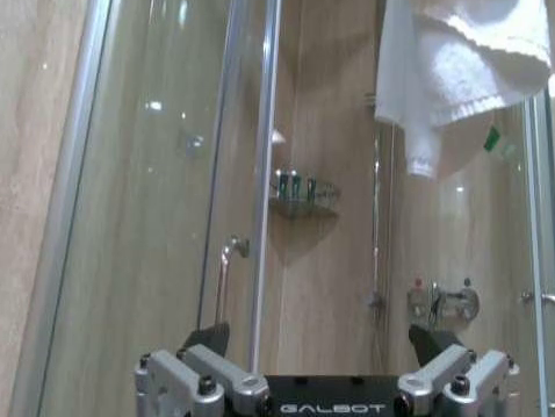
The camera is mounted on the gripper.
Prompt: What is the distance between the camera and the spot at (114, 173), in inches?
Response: 28.3 in

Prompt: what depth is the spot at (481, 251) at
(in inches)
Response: 42.7 in

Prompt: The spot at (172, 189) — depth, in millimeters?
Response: 629 mm

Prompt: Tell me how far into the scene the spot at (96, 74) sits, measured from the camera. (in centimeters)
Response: 80.6 cm

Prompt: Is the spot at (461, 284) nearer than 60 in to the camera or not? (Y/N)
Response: Y

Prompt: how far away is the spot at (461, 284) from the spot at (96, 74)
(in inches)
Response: 40.9 in

